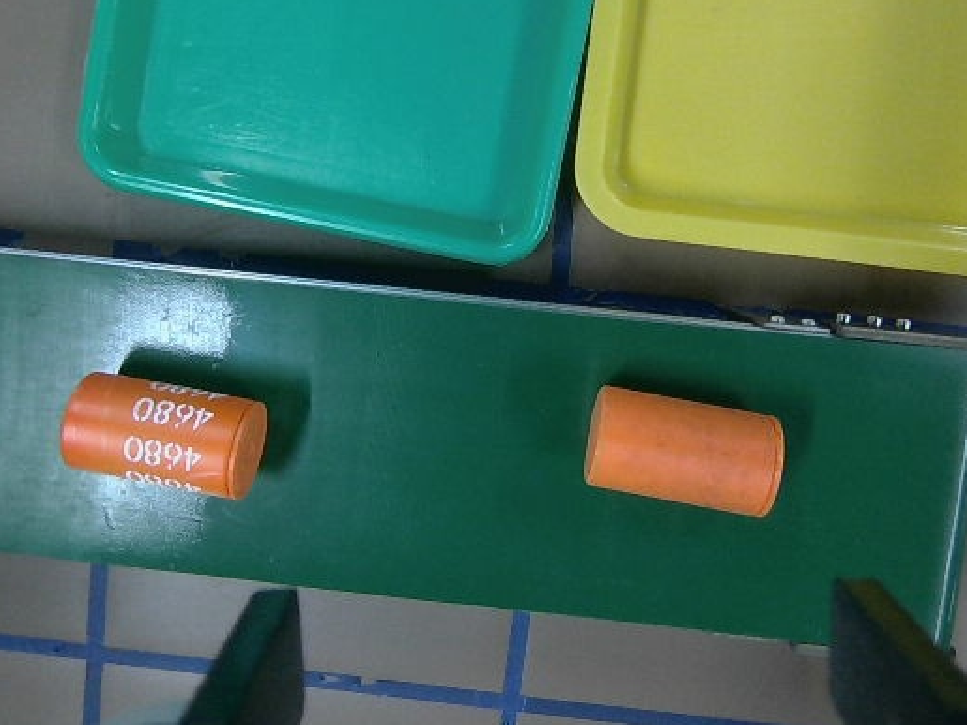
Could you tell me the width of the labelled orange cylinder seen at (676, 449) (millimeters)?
46 mm
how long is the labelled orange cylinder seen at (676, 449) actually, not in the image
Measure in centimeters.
8.8 cm
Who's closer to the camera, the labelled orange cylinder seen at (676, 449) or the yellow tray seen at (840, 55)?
The labelled orange cylinder
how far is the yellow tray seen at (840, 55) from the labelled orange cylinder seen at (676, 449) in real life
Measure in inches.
9.0 in
